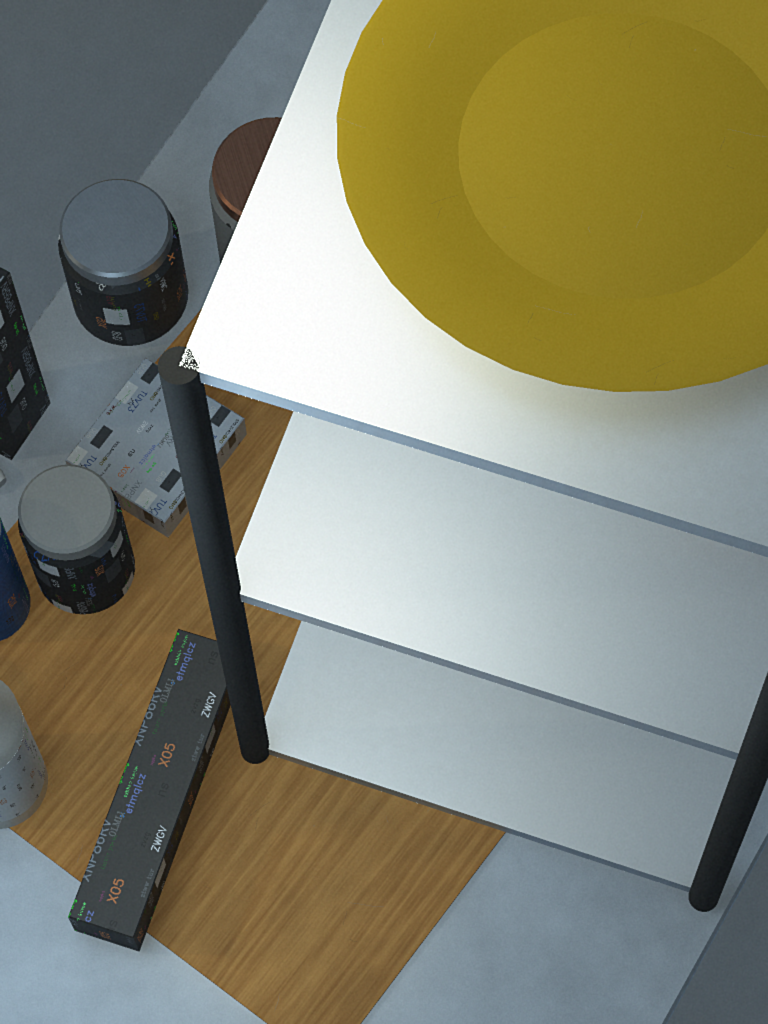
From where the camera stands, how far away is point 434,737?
5.354 feet

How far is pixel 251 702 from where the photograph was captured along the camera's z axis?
153.3 cm

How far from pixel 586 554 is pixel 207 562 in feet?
0.677

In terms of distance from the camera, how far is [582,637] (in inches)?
54.00

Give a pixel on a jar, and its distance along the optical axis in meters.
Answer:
(123, 262), 1.669 meters

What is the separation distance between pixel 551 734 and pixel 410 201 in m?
0.559

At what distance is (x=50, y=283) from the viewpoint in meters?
2.621

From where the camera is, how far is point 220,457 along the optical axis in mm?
1703

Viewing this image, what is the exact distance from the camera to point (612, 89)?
1185 millimetres

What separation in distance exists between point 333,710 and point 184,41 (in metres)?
1.263

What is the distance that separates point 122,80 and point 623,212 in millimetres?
1627

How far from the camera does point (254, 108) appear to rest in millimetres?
1827

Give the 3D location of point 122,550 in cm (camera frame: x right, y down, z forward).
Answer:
(-16.3, 2.4, 163.0)

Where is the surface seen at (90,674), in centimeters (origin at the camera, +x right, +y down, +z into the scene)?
(-18.6, 10.3, 166.3)

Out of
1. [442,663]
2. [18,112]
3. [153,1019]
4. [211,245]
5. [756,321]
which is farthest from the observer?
[18,112]

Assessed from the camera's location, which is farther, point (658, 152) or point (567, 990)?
point (567, 990)

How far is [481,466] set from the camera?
1.127 metres

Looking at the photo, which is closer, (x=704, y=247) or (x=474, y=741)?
(x=704, y=247)
